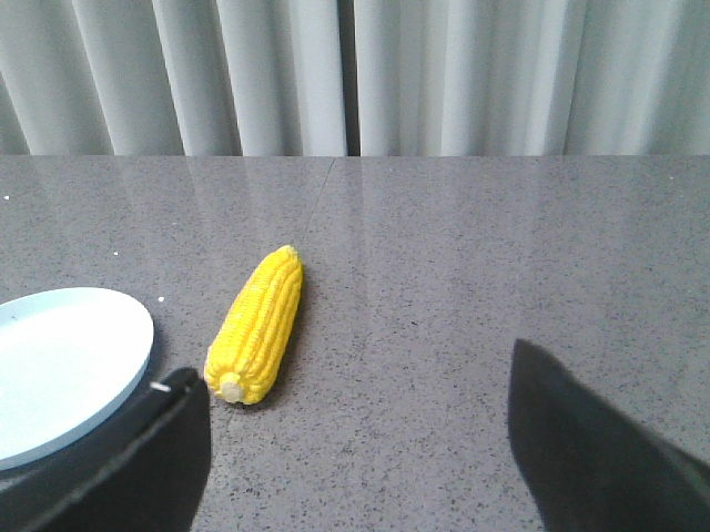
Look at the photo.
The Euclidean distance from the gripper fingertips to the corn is 27 centimetres.
